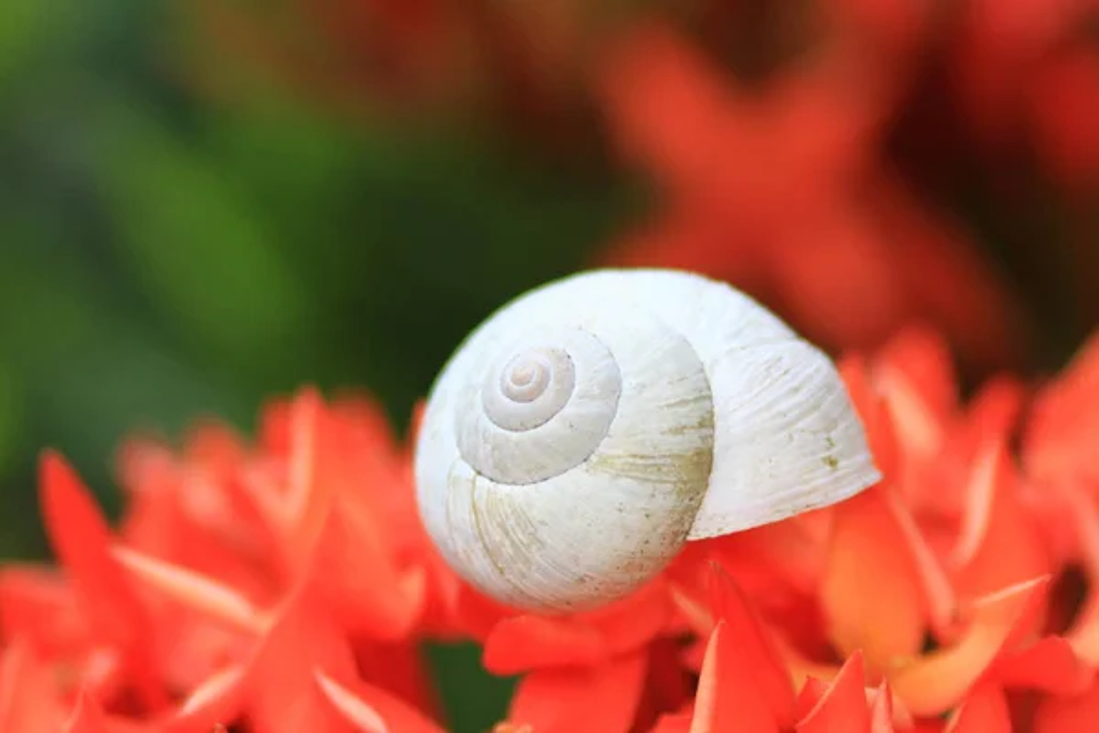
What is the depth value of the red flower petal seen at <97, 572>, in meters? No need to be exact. 0.09
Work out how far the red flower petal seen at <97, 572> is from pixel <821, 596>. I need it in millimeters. 32
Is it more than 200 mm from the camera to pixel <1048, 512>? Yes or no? no
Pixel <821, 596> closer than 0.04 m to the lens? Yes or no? no
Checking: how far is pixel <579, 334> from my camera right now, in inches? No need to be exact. 3
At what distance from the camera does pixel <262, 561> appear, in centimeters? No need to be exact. 10
